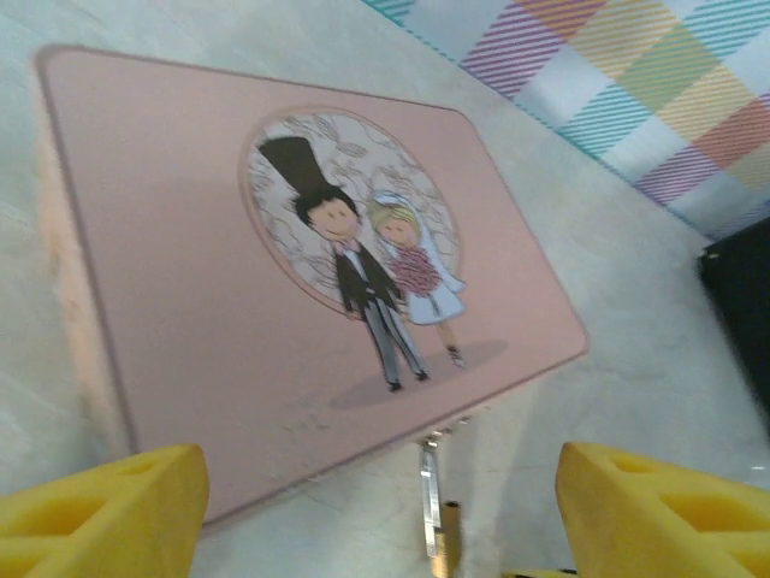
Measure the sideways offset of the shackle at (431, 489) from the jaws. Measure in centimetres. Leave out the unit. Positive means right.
+2.8

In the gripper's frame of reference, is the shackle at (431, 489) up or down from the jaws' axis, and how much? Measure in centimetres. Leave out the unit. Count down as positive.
+13.6

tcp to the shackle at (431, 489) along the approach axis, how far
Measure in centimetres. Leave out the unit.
11.4

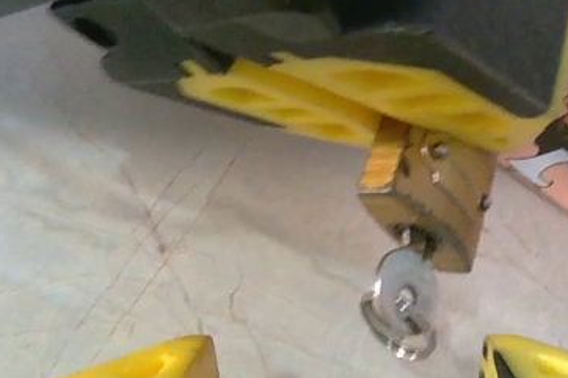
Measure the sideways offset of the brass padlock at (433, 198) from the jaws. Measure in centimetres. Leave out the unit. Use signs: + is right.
+1.4

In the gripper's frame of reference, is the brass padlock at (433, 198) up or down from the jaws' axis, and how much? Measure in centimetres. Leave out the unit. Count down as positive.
-1.9

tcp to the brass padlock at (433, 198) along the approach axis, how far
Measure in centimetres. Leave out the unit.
1.8

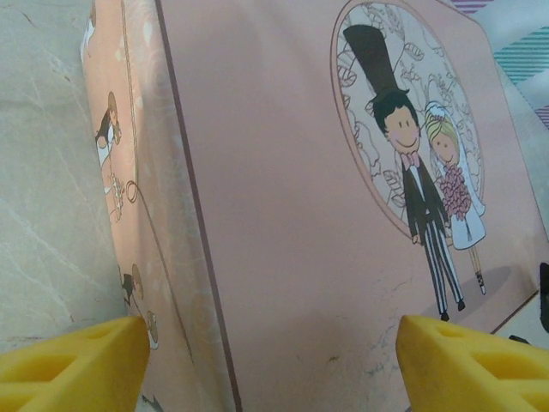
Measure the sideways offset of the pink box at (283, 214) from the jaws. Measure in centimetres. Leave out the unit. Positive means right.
+0.3

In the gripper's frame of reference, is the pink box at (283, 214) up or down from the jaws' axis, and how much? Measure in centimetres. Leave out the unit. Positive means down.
-3.0

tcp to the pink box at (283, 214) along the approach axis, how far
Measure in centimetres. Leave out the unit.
1.4

